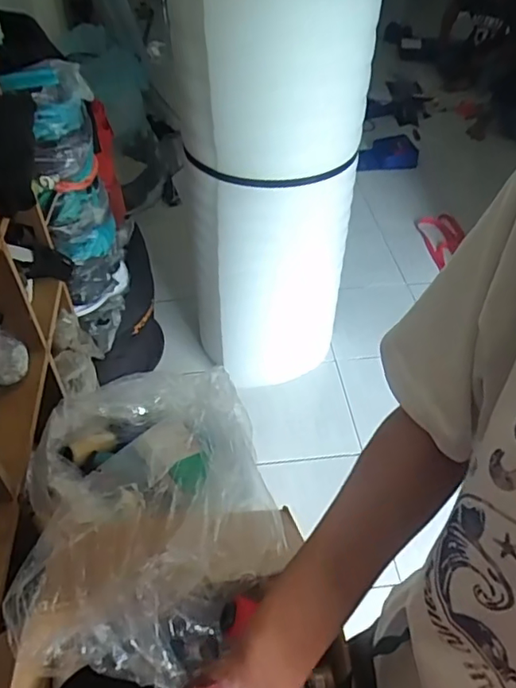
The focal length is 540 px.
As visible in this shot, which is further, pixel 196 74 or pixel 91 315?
pixel 91 315

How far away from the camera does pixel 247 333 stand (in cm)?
171.2

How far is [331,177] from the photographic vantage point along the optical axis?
4.600ft

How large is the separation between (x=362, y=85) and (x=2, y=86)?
869mm

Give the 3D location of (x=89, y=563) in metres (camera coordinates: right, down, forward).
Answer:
(-0.201, 0.262, 0.663)

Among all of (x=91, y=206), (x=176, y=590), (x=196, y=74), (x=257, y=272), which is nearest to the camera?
(x=176, y=590)

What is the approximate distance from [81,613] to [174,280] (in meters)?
1.68

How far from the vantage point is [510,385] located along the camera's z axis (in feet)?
0.97

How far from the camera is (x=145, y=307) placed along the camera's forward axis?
1893 mm

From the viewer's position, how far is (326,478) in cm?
168.1

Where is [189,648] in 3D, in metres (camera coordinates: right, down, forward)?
(-0.089, 0.398, 0.729)

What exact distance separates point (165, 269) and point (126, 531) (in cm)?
165.4

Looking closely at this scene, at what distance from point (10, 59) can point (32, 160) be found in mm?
197

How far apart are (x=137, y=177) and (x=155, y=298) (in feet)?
2.63

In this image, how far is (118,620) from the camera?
0.64 m

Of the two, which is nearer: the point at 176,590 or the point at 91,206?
the point at 176,590

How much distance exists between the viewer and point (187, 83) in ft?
4.03

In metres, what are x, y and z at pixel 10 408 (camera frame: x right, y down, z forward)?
(-0.469, 0.122, 1.043)

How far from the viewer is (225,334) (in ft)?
5.53

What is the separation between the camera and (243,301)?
161.6 centimetres

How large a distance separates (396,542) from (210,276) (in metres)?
1.36

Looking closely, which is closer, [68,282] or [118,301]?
[68,282]

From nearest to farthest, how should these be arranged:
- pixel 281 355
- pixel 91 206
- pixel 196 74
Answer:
pixel 196 74, pixel 91 206, pixel 281 355
